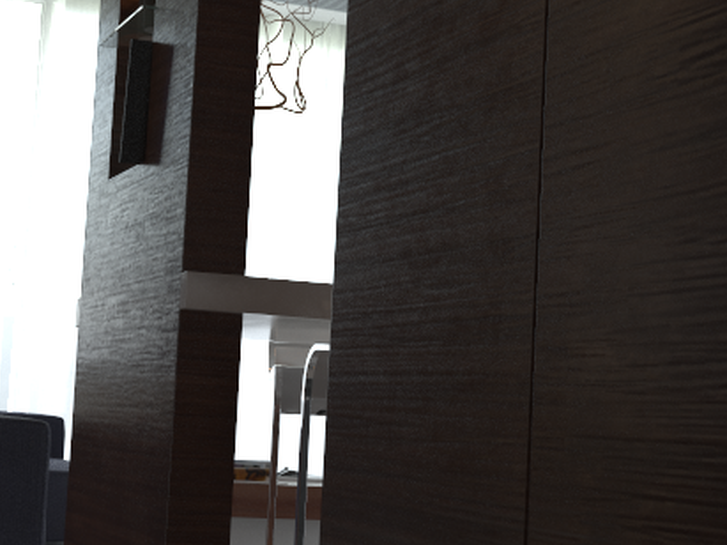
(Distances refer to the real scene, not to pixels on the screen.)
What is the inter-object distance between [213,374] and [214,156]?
35 cm

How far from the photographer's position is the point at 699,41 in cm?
123

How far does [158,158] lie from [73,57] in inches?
194

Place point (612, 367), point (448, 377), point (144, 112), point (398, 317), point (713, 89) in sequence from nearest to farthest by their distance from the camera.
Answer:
point (713, 89) < point (612, 367) < point (448, 377) < point (398, 317) < point (144, 112)

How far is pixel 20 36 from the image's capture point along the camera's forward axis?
24.4ft

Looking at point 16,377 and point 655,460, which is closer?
point 655,460

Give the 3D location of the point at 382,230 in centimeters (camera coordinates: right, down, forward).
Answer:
(2, -5, 177)

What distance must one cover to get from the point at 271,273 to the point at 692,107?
6573 millimetres

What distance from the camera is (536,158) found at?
4.77ft

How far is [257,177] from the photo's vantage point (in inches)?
307

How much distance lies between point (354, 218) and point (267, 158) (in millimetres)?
5983

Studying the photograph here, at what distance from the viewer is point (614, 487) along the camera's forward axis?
129 cm

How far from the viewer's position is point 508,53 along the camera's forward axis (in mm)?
1523

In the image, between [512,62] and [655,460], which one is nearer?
[655,460]

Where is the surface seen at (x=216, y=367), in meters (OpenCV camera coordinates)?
(-0.24, 0.15, 2.51)

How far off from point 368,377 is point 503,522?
1.17ft

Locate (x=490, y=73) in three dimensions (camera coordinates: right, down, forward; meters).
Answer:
(0.13, -0.20, 1.55)

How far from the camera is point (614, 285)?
131 cm

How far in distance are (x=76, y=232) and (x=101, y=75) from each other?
435cm

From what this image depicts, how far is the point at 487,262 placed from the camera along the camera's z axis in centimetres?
153

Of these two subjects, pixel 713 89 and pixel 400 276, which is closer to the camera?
pixel 713 89

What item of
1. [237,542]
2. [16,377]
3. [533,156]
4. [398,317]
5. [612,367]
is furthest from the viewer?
[16,377]

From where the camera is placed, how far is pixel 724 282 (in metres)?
1.17
